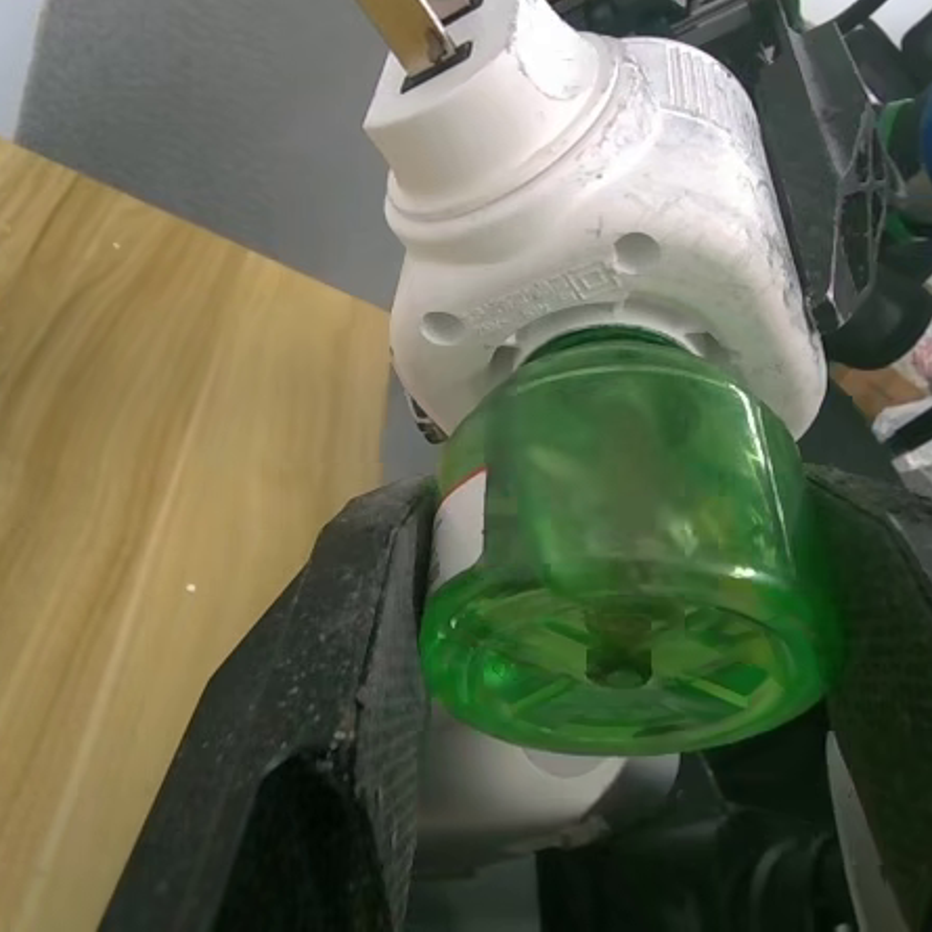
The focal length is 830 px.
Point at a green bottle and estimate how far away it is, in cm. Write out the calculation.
Pixel: (627, 602)
Opposite edges: (434, 541), (815, 541)
Span in pixels = 815 − 434 = 381 px
Real span ≈ 3.6 cm
Distance = focal length × real span ÷ span in pixels = 830 × 3.6 ÷ 381 = 7.8 cm
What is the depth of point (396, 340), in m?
0.108
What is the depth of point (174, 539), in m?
0.380
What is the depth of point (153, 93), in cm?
65.1
